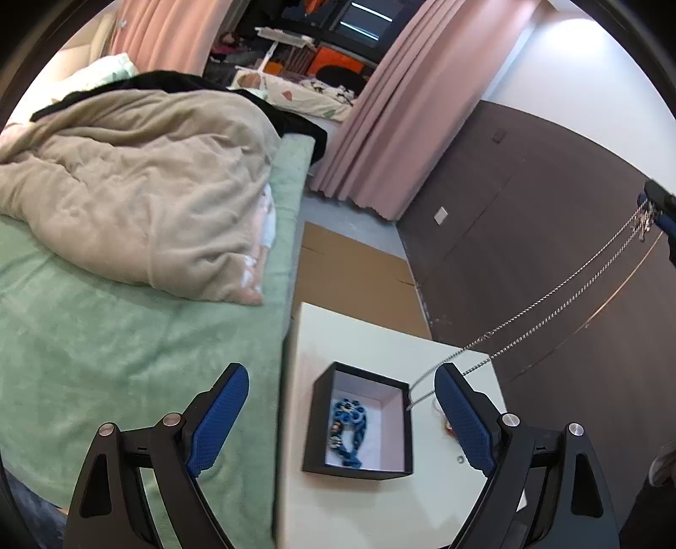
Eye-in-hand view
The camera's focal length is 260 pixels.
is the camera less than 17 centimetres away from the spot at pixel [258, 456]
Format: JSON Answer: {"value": false}
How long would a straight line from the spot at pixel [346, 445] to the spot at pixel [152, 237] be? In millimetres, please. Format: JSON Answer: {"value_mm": 336}
